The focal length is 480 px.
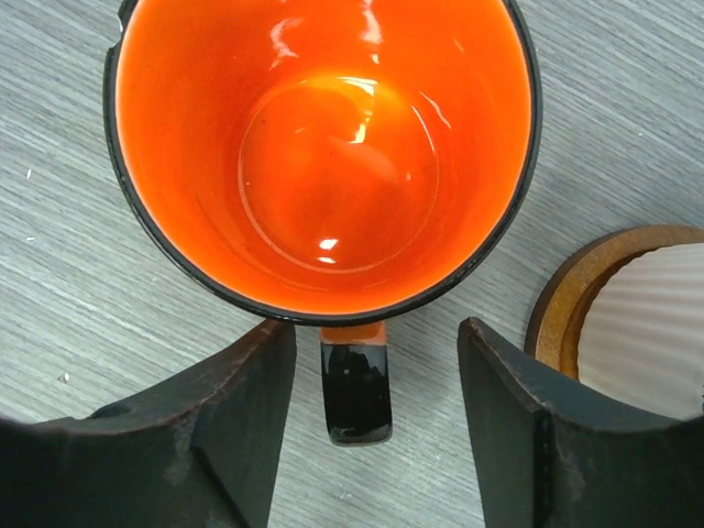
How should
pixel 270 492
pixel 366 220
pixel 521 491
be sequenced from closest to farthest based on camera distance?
pixel 521 491
pixel 270 492
pixel 366 220

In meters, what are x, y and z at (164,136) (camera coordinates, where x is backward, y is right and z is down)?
(-0.109, -0.041, -0.028)

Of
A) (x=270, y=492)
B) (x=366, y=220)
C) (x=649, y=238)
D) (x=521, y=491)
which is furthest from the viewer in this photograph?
(x=649, y=238)

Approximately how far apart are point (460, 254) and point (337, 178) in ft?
0.22

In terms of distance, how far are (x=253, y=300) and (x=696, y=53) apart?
8.33 inches

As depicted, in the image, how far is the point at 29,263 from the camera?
187 millimetres

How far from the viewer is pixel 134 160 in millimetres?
95

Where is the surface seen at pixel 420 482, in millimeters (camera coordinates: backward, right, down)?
(-187, 28, 87)

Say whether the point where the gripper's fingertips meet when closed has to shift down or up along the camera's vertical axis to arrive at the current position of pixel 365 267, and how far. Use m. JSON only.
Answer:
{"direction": "up", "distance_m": 0.019}

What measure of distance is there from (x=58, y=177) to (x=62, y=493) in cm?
17.0

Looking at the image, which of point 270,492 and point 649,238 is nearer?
point 270,492

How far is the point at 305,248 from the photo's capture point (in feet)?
0.51

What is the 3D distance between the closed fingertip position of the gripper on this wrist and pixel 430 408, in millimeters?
59

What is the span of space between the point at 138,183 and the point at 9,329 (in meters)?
0.13

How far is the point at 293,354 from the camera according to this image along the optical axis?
0.15 metres

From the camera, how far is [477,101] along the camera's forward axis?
11.4 centimetres

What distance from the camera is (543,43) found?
0.619 ft

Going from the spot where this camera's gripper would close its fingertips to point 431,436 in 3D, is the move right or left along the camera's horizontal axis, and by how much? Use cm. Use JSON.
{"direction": "right", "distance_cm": 2.5}

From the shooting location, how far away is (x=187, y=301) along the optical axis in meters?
0.19

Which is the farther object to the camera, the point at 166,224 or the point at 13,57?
the point at 13,57

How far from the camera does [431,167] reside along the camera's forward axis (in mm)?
146

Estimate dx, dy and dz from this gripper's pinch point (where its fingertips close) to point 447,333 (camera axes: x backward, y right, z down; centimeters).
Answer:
(-3.9, 3.1, 0.8)

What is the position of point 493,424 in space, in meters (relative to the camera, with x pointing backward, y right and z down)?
(-0.101, 0.031, 0.035)

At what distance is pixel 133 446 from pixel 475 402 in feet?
0.28

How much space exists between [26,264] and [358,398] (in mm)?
148

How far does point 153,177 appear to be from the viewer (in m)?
0.10

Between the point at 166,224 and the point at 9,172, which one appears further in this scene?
the point at 9,172
